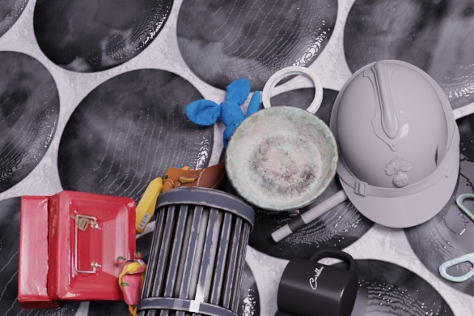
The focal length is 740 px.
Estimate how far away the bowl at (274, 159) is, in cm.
104.3
